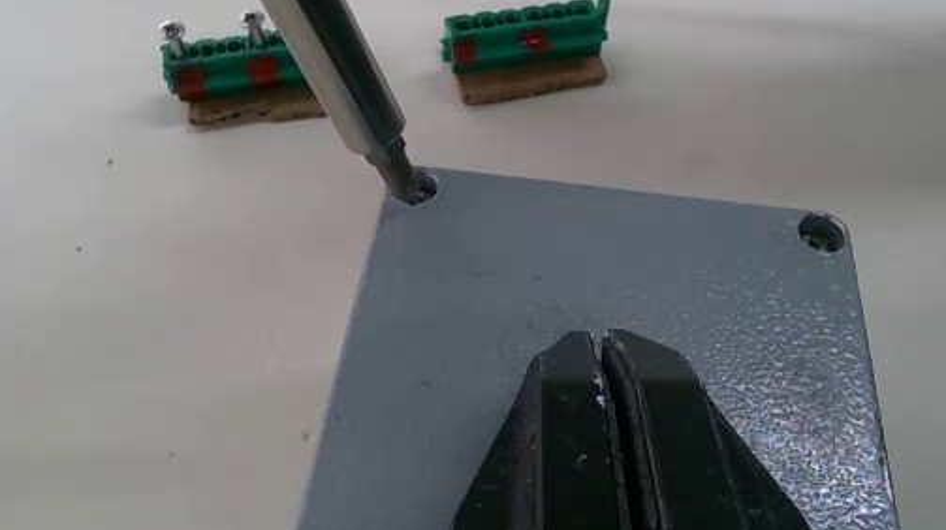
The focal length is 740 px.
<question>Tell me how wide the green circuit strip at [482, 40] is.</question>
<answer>approximately 14 millimeters</answer>
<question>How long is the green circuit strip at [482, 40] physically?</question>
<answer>approximately 45 millimeters</answer>
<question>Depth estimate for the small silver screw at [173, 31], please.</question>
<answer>approximately 181 millimeters</answer>
